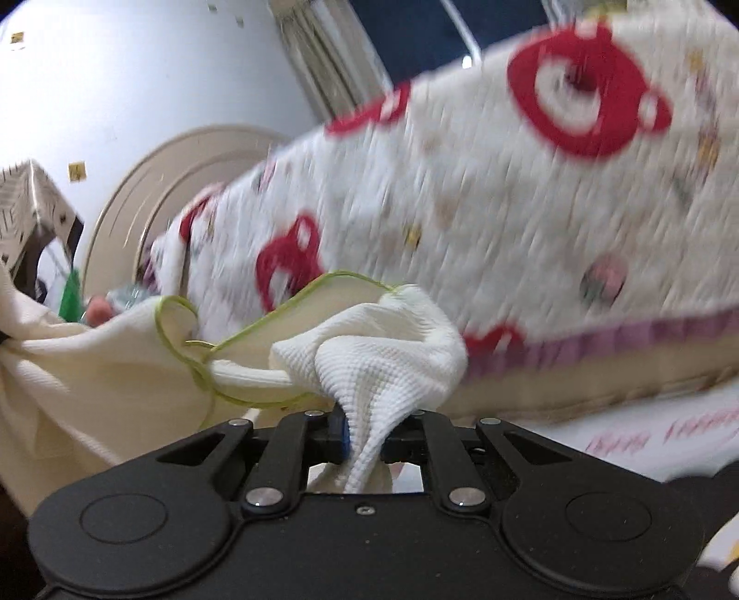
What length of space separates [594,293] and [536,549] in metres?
0.462

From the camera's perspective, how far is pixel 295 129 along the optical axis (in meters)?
1.979

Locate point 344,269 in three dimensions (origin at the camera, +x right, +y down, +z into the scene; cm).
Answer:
(-3.1, -8.4, 55.8)

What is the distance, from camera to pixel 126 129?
103.7cm

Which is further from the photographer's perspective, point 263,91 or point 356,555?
point 263,91

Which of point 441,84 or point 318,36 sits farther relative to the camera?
point 318,36

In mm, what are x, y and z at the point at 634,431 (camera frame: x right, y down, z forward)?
(372, 152, 346)

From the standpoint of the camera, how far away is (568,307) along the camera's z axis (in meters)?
0.421

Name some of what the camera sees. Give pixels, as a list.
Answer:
- thin yellow-green piping [296,296]

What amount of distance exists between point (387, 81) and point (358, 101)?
262 mm

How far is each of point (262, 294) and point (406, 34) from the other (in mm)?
2297

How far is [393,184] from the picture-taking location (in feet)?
1.580

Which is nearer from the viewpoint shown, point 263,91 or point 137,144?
point 137,144

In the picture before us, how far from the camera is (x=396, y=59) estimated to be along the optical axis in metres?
1.897

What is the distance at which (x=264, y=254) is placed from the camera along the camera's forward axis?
2.093 ft

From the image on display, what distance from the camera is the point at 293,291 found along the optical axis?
2.070 feet

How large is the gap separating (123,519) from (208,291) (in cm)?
76.1

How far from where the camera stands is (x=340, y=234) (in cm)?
54.0
